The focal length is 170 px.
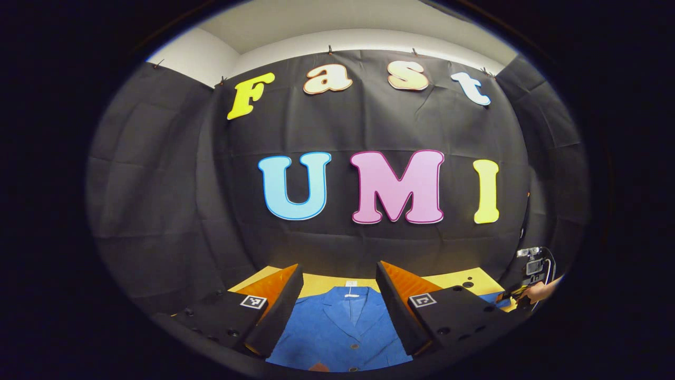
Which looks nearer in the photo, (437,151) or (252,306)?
(252,306)

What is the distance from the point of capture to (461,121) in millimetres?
457

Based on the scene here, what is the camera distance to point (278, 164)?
665 mm

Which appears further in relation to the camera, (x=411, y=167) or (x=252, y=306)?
(x=411, y=167)

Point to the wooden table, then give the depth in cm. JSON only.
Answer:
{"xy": [321, 283], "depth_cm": 65.8}

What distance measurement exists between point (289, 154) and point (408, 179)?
475mm

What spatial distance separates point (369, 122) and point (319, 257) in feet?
2.19

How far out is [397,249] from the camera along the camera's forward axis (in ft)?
2.04

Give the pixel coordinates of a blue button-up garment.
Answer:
(338, 330)

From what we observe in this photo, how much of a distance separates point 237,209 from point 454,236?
3.362 feet

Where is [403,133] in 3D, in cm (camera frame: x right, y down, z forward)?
(23.6, -24.9, 54.0)

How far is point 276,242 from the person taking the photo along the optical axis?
0.75 meters

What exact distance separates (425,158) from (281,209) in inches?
24.32

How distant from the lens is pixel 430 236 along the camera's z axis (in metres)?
0.57

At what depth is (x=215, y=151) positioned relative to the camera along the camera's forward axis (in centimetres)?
74.9

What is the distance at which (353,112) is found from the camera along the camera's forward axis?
1.876 ft

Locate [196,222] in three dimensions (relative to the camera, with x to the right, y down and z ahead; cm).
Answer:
(-78.7, 17.5, 68.3)

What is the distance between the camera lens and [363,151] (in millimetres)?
587

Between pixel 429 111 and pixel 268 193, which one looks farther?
pixel 268 193
